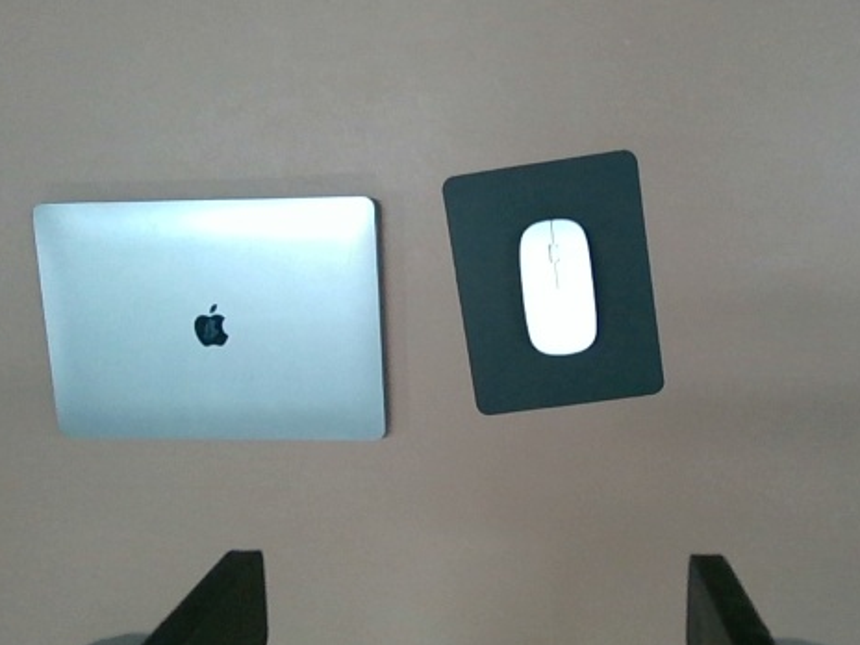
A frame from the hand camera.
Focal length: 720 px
Scanned at equal distance, which of the silver laptop at (208, 319) or the white mouse at (555, 247) would fill more pixels of a time-of-flight sensor's image? Answer in JSON.
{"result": "the silver laptop"}

Sliding the silver laptop at (208, 319) straight sideways out of the frame, which way is the longer trip, right or left? Answer in JSON.
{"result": "right"}

In image terms, which way, left or right, should the gripper shift to go from the silver laptop at (208, 319) over to the white mouse at (555, 247)? Answer in JSON.
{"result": "right"}

